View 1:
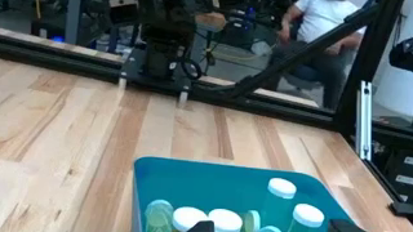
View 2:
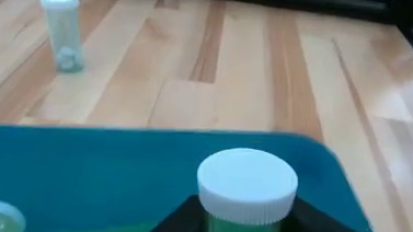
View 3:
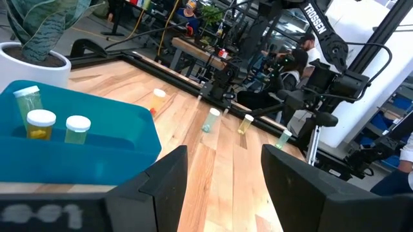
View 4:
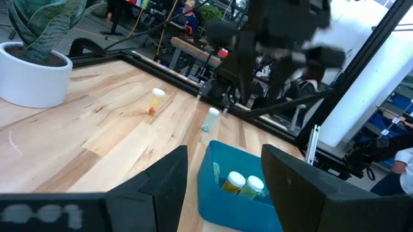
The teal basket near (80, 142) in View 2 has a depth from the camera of fifteen centimetres.
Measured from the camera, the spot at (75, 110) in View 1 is sixty-three centimetres away.
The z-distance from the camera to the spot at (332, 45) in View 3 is fifty-five centimetres.
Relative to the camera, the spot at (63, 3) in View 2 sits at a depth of twenty-eight centimetres.
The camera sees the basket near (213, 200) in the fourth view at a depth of thirty centimetres.
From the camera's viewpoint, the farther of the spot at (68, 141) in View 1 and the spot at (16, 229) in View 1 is the spot at (68, 141) in View 1.
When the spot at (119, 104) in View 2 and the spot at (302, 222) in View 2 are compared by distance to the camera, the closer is the spot at (302, 222) in View 2.
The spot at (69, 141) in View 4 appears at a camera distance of thirty-two centimetres.
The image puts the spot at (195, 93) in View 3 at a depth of seventy-eight centimetres.
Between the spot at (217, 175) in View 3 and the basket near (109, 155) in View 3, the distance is twenty-three centimetres.
